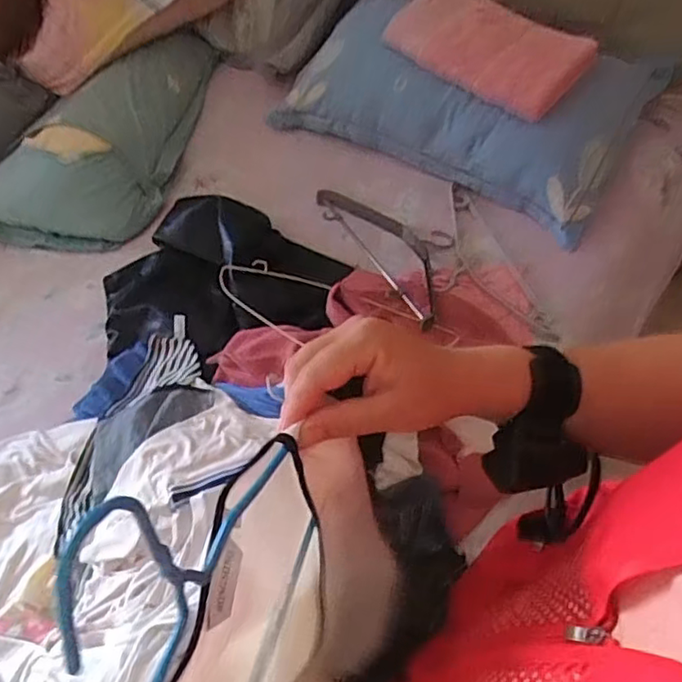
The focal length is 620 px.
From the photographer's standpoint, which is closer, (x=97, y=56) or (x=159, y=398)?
(x=159, y=398)

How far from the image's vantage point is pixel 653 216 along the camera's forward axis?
1292 millimetres

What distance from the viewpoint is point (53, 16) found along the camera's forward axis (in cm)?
135.6

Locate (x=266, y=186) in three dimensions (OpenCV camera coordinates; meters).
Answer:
(-0.161, -0.335, 1.404)

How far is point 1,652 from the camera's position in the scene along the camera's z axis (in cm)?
83.7

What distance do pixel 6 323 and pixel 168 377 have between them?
39.3cm

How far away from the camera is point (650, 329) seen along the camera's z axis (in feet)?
5.67

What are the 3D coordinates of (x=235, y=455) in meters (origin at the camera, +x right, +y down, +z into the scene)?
(-0.152, 0.167, 0.887)

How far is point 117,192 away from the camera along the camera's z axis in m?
1.29

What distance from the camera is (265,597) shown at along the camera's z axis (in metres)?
0.41

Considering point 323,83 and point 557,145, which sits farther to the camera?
point 323,83

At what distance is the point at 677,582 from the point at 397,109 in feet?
3.93

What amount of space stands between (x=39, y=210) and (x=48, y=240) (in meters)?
0.06

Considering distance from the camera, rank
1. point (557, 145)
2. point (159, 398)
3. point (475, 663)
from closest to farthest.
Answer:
point (475, 663) < point (159, 398) < point (557, 145)

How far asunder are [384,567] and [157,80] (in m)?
1.26

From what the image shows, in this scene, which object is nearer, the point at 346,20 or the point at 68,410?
the point at 68,410

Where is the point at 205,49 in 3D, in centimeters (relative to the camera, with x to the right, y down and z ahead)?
(-32.4, -69.7, 157.0)

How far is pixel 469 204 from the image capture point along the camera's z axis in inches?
50.80

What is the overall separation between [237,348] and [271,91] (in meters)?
0.68

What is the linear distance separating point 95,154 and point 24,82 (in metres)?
0.31

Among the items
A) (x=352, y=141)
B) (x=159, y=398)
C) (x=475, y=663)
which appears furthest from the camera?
(x=352, y=141)

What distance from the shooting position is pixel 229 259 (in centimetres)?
115.9

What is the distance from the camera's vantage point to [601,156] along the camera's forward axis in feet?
4.13
